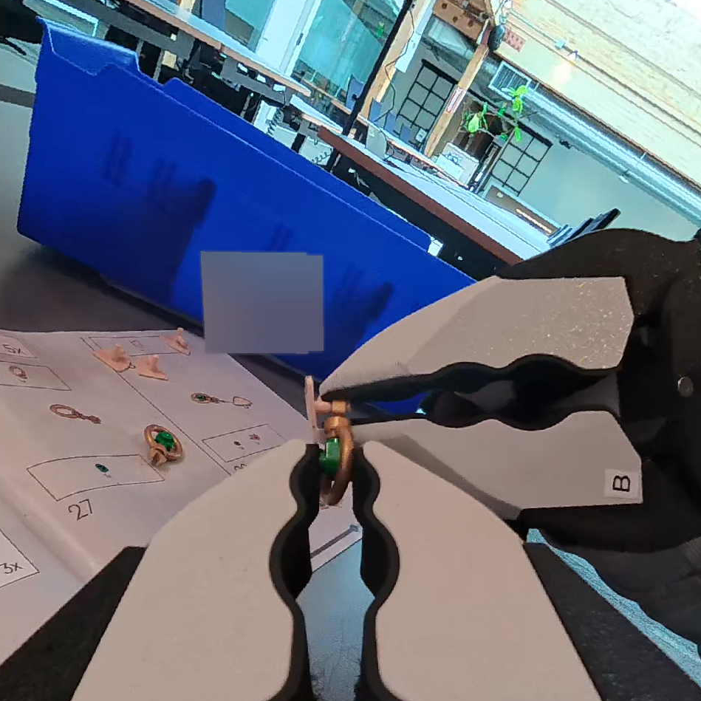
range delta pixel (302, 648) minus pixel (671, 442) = -101 millimeters
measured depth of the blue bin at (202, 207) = 353 millimeters
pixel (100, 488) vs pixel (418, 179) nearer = pixel (100, 488)
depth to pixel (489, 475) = 147 millimeters
